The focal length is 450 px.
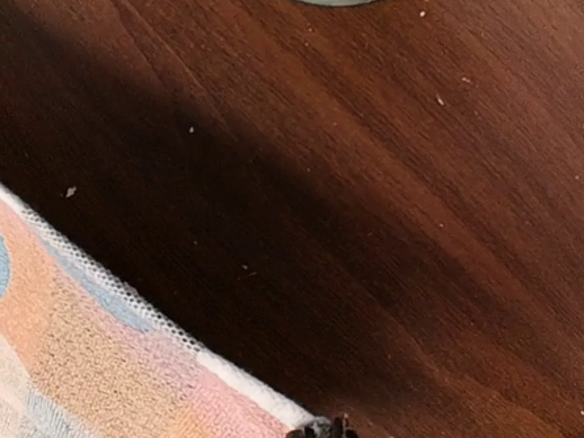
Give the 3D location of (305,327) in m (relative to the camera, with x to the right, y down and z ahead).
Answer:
(0.004, 0.036, 0.146)

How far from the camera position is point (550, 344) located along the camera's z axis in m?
0.14

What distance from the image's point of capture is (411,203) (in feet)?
0.46

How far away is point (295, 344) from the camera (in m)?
0.15

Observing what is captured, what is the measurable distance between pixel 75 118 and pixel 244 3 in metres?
0.08

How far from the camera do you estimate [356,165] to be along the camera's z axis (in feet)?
0.46

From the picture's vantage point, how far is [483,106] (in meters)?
0.14

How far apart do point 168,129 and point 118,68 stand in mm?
32

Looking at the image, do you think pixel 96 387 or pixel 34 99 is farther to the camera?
pixel 34 99

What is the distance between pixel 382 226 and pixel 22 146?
0.14 metres

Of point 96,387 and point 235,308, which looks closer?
point 96,387

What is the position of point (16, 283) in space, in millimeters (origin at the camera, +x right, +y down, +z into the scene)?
(-86, 20, 120)

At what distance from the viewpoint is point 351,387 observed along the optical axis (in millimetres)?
146

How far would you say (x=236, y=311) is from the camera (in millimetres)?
149

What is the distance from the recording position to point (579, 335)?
0.441 feet

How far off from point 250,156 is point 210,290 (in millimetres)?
47

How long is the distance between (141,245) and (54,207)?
4.1 centimetres

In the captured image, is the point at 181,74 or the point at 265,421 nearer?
the point at 265,421

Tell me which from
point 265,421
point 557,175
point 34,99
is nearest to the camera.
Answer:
point 265,421

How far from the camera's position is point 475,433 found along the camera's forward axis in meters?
0.14

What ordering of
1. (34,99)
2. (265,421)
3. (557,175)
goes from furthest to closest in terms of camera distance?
(34,99), (557,175), (265,421)

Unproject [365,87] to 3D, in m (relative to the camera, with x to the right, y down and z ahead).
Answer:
(0.024, -0.043, 0.139)

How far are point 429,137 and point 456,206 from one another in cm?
2.4
